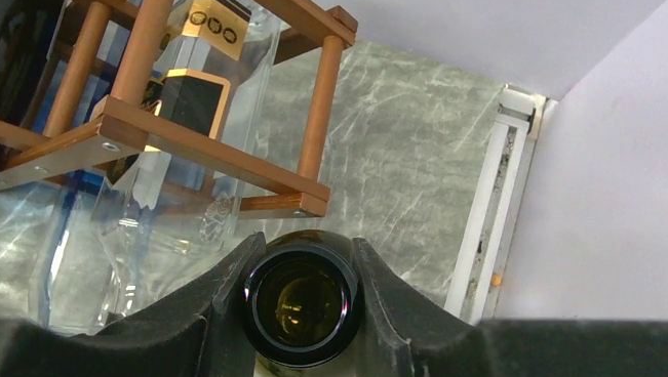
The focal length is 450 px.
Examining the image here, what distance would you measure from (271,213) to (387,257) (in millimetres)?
167

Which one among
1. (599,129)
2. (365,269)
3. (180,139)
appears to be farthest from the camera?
(599,129)

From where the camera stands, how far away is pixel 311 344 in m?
0.111

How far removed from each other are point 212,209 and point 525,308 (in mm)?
273

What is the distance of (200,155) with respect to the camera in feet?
0.674

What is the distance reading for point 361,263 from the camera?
0.376ft

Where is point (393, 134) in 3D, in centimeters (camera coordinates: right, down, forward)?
(5.7, -5.2, 43.2)

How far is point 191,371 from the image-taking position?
0.070 meters

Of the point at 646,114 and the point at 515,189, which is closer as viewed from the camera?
the point at 646,114

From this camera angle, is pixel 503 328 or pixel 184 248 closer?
pixel 503 328

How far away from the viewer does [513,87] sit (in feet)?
1.503

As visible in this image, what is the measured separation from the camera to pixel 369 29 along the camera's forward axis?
450 mm

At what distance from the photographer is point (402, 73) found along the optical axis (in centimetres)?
45.1

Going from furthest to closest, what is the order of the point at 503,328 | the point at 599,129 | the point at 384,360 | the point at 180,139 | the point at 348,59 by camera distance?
the point at 348,59 → the point at 599,129 → the point at 180,139 → the point at 384,360 → the point at 503,328

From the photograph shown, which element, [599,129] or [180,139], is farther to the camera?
[599,129]

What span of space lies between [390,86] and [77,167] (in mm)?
303

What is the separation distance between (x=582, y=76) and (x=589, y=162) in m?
0.110

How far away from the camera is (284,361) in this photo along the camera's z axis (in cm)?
10.9

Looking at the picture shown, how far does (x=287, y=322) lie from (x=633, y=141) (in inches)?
11.16

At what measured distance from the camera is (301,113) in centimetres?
43.5

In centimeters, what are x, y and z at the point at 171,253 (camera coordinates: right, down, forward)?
(-8.6, 3.5, 23.4)

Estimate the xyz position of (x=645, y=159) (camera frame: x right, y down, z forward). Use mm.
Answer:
(191, -18, 275)

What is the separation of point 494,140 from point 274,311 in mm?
385
